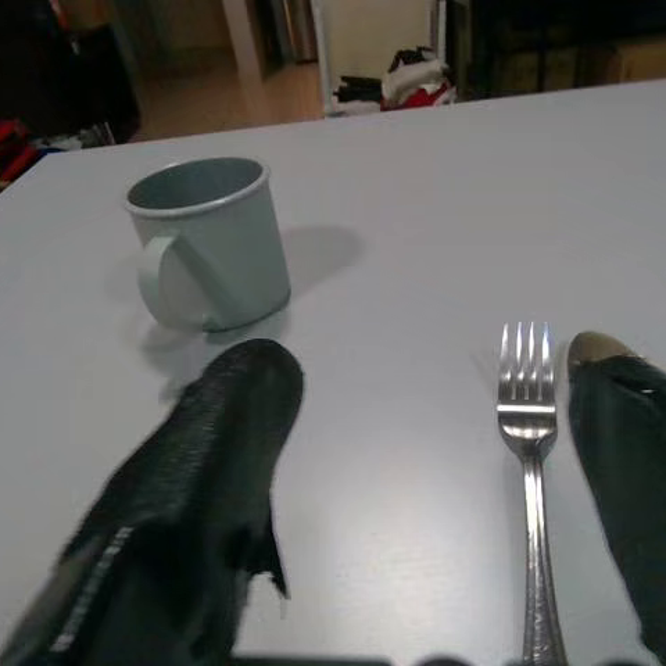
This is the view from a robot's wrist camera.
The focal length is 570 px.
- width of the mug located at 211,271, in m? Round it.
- Approx. 0.08 meters.
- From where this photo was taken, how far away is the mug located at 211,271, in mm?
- Approx. 302 millimeters.
